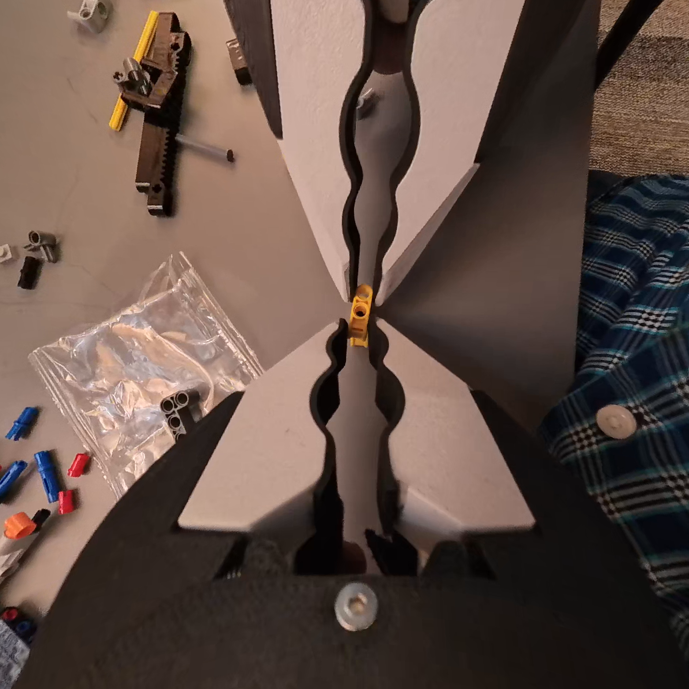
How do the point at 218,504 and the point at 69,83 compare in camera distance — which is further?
the point at 69,83

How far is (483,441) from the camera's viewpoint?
0.254 feet

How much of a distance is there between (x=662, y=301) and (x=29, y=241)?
285 millimetres

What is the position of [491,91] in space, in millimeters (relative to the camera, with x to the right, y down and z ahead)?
(40, -69, 98)

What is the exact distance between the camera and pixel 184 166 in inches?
7.64

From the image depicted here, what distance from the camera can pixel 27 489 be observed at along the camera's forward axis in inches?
6.67

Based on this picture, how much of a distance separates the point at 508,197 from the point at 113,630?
0.205m

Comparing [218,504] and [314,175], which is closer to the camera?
[218,504]

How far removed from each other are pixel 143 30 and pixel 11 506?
25.1 cm

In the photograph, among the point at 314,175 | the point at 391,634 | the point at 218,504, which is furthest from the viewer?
the point at 314,175

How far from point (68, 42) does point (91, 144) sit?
6.6 cm

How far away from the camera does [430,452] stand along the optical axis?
0.075 metres

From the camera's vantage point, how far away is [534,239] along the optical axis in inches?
6.78

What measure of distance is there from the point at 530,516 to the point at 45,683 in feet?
0.246

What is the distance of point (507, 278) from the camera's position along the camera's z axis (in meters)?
0.170

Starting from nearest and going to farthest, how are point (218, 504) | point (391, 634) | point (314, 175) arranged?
point (391, 634) < point (218, 504) < point (314, 175)

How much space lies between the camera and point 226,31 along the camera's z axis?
207 mm

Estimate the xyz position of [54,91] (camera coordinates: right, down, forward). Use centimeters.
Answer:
(-15.7, -13.7, 20.8)

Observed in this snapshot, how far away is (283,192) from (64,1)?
0.176m

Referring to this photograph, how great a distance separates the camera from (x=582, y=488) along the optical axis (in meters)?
0.066

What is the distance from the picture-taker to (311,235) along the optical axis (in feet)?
0.596

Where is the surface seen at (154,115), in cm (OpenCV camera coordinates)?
(-9.6, -11.6, 19.1)

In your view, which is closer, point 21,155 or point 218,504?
point 218,504
